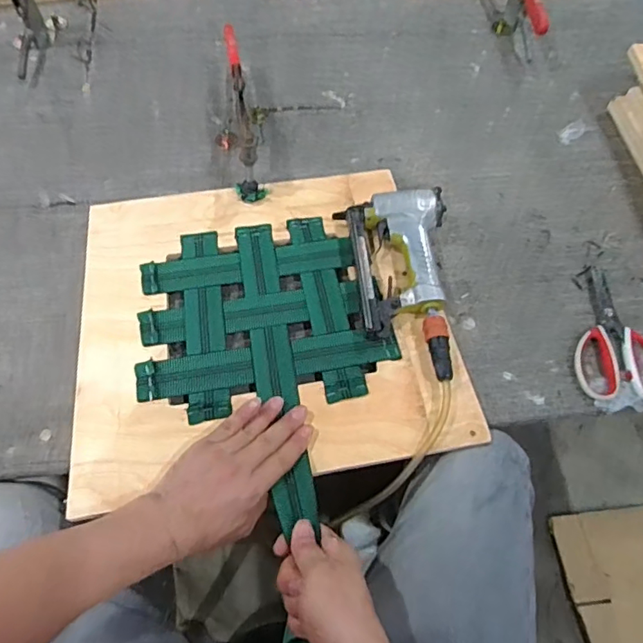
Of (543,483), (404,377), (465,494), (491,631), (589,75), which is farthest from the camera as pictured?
(543,483)

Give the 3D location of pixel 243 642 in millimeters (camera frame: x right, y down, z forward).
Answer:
(-130, 533, 849)

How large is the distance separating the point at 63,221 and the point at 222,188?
0.216 metres

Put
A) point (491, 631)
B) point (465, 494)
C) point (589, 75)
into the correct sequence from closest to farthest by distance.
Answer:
point (491, 631) < point (465, 494) < point (589, 75)

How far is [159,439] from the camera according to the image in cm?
54.2

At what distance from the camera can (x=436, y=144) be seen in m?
0.781

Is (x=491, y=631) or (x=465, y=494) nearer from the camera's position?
(x=491, y=631)

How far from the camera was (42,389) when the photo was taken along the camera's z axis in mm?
581

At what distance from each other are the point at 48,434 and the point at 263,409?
23.7cm

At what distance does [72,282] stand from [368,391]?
388 millimetres

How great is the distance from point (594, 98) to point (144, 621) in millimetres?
961

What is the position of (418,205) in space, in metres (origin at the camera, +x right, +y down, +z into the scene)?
(0.122, -0.146, 0.645)

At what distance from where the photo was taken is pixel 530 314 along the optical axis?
2.106 ft

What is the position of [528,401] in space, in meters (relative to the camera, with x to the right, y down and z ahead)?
(0.238, 0.092, 0.586)

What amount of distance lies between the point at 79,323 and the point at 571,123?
77.6 centimetres

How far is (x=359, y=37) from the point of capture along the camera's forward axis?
35.68 inches

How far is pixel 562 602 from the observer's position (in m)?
0.936

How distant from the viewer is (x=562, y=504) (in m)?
1.016

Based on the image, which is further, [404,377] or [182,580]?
[182,580]

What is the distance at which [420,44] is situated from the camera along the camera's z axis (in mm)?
898

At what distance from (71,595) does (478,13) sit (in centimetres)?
105.5

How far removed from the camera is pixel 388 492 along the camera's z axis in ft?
1.747
